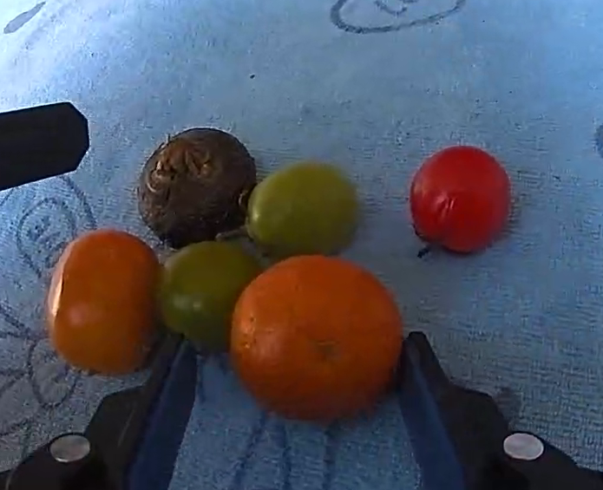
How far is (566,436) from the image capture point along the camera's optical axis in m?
0.11

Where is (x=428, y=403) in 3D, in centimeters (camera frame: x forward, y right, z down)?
(9.5, 2.4, 3.0)

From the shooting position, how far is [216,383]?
0.464ft

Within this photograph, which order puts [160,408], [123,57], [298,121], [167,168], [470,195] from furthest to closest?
[123,57] → [298,121] → [167,168] → [470,195] → [160,408]

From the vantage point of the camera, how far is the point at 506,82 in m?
0.17

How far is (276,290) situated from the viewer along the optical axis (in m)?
0.12

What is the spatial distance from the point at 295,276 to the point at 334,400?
0.092 ft

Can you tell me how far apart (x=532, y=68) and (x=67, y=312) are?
6.65 inches

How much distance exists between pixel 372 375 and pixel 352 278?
0.02 metres

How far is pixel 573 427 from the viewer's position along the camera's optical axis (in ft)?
0.35

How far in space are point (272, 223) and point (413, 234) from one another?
0.130 ft

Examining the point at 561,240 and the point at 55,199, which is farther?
the point at 55,199

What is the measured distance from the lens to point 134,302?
134mm

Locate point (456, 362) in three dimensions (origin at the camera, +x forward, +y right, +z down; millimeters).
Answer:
(125, 38, 29)

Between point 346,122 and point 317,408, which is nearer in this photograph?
point 317,408

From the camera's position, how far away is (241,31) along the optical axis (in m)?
0.23

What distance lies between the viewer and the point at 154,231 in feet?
0.54

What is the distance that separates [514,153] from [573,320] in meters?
0.06

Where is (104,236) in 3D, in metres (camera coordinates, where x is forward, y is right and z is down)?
(0.141, -0.054, -0.002)

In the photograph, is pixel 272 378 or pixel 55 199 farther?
pixel 55 199

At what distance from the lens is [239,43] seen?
0.22 metres

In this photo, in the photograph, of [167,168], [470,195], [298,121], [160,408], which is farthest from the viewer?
[298,121]

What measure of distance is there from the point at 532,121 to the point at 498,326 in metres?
0.07
